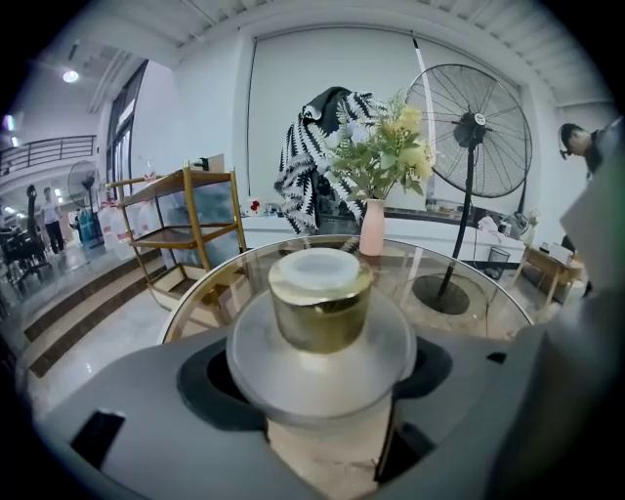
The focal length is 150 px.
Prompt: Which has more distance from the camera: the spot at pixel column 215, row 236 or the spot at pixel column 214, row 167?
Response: the spot at pixel column 214, row 167

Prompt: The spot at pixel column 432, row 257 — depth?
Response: ~32.4 centimeters

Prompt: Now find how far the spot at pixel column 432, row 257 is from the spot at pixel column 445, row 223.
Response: ~131.2 centimeters

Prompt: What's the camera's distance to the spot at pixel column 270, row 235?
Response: ~130.2 centimeters

